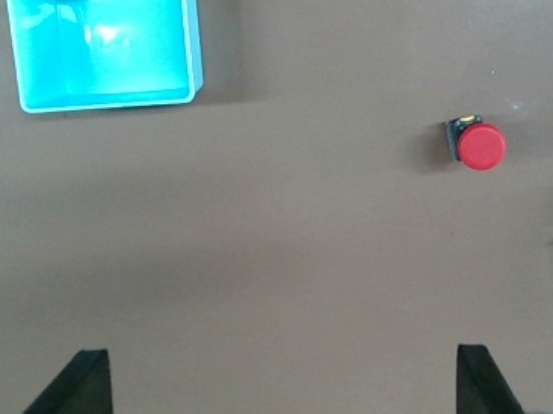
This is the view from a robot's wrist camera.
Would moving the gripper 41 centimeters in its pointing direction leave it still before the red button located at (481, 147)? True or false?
false
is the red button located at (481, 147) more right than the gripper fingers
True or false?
true
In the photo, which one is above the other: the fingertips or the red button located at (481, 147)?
the red button located at (481, 147)
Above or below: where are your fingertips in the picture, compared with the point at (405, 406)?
above
